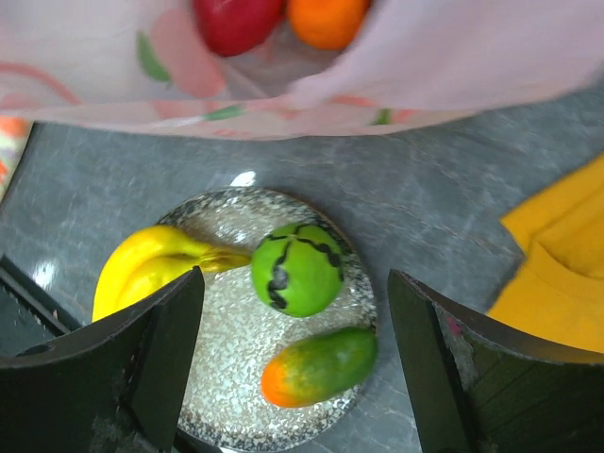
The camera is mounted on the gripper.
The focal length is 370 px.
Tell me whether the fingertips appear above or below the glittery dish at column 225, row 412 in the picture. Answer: Above.
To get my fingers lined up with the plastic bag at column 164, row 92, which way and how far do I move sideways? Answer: Left: 10.7cm.
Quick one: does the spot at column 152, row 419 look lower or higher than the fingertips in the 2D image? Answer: Lower.
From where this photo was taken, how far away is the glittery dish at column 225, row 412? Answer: 39.6cm.
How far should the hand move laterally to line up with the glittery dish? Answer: Left: 7.9cm.
